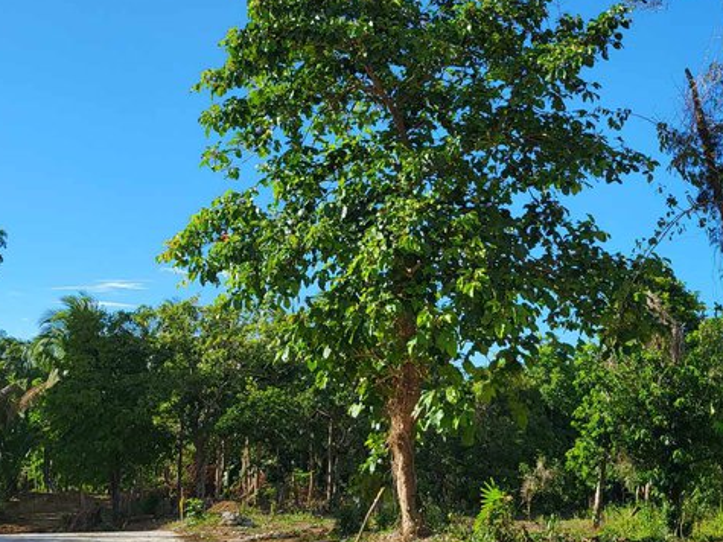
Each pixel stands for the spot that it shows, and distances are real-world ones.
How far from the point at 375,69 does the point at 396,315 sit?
345cm

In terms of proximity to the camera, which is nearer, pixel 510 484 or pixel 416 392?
pixel 416 392

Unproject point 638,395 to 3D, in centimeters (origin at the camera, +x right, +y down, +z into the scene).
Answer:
(509, 228, 1550)

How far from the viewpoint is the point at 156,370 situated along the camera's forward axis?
31795 mm

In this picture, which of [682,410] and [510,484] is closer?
[682,410]

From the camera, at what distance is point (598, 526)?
65.6 feet

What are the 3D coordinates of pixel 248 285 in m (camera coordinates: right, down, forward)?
(-1.40, 0.18, 10.90)

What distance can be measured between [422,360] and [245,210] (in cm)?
303

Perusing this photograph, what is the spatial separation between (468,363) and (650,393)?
6.46m

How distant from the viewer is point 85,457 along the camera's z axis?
32.1 meters

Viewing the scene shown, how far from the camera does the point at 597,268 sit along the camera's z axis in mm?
11019

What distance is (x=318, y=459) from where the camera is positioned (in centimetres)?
3696

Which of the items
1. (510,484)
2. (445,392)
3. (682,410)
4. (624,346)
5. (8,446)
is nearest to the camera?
(445,392)

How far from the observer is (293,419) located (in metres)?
29.6

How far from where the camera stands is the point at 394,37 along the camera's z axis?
36.1ft

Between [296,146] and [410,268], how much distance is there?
2.55m

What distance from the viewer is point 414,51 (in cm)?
1071

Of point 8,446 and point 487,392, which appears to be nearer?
point 487,392

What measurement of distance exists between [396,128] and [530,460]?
2418 cm

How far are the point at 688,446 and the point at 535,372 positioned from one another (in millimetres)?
20543

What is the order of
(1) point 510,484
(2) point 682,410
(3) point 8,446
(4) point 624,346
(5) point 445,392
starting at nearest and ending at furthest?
(5) point 445,392, (4) point 624,346, (2) point 682,410, (1) point 510,484, (3) point 8,446

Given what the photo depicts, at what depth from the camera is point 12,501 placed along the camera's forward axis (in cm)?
4609

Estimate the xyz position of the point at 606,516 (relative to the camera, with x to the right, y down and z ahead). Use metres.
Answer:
(6.59, 6.61, 22.76)
